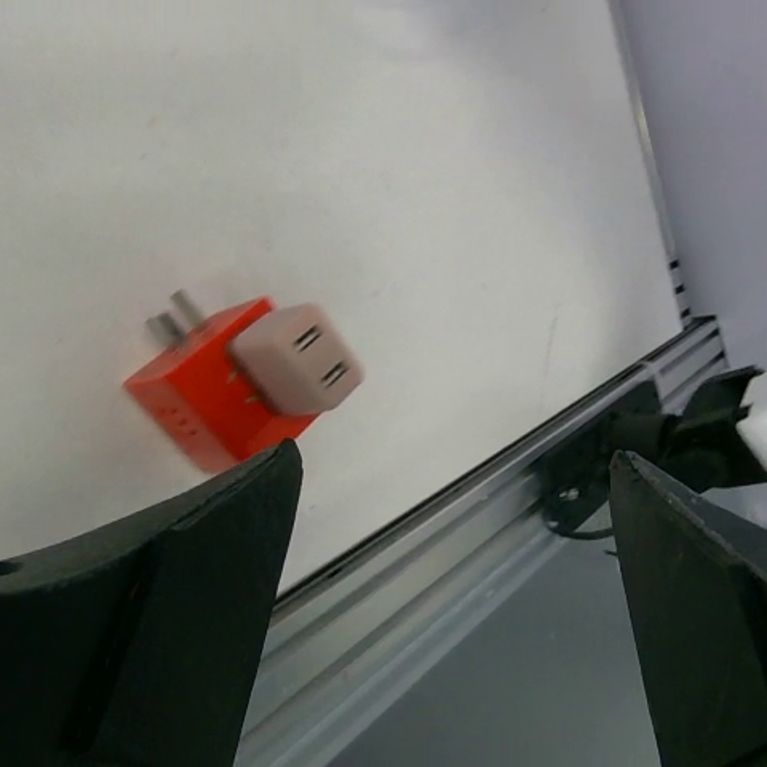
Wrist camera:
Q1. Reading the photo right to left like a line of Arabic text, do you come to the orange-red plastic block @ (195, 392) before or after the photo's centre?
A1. after

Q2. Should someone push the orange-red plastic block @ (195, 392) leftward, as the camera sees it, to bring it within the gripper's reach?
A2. no

